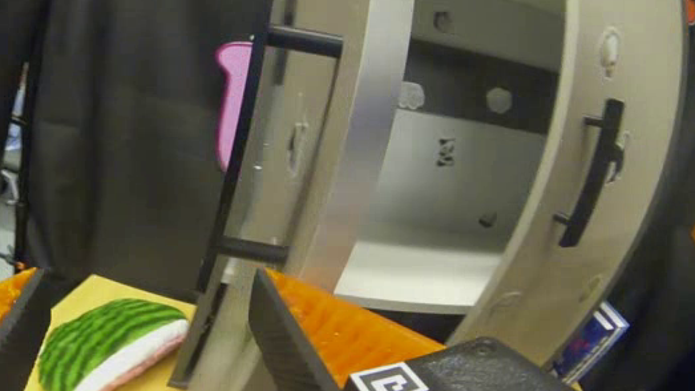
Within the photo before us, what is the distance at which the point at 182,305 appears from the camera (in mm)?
844

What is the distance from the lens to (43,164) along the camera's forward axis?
0.642 metres

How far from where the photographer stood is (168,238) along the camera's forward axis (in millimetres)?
801

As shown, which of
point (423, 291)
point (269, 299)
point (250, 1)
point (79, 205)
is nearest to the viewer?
point (269, 299)

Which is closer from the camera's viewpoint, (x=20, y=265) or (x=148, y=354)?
(x=148, y=354)

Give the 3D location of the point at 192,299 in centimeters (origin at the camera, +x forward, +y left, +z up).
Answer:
(86.5, 31.0, -26.8)

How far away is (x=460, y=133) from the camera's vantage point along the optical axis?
2.199 ft

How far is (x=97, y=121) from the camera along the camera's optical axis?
0.670 meters

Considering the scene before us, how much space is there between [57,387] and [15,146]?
1.797ft

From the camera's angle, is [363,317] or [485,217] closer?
[363,317]

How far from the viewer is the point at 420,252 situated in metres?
0.585

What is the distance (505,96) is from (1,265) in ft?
3.601

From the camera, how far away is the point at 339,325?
121 millimetres

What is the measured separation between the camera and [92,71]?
62.1 cm

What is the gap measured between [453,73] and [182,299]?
0.728 meters

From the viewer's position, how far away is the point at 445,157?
680 mm

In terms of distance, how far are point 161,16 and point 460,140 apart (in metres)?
0.569

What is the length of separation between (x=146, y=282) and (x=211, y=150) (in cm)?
37.9

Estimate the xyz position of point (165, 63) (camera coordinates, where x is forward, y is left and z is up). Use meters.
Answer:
(0.663, 0.316, 0.264)

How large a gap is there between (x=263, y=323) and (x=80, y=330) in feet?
1.676

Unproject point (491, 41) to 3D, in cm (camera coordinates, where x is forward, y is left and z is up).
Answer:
(62.9, -25.2, 24.8)

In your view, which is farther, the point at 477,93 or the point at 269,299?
the point at 477,93

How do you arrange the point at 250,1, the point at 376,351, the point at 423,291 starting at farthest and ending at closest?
1. the point at 250,1
2. the point at 423,291
3. the point at 376,351
